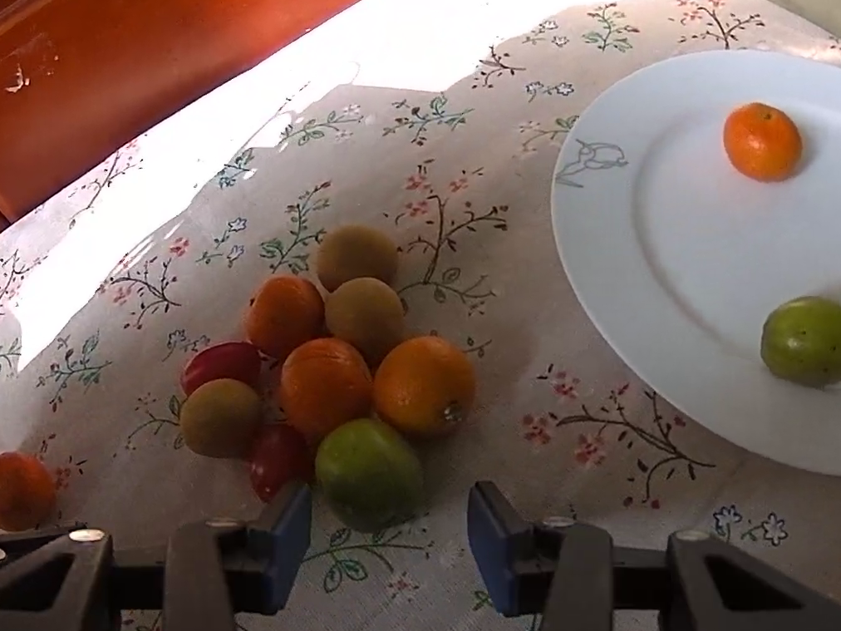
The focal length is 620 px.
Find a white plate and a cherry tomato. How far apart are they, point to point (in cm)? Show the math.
White plate: pixel (677, 253), depth ≈ 19.8 cm
Cherry tomato: pixel (280, 456), depth ≈ 18.6 cm
Offset across the image ≈ 15.0 cm
Depth offset = 19.8 - 18.6 = 1.2 cm
Straight-line distance = sqrt(offset across the image^2 + depth offset^2) = sqrt(15.0^2 + 1.2^2) = 15.0 cm
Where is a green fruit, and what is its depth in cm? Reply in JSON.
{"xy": [816, 340], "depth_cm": 14.5}
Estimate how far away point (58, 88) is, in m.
0.310
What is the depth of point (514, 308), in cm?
21.1
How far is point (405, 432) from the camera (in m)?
0.180
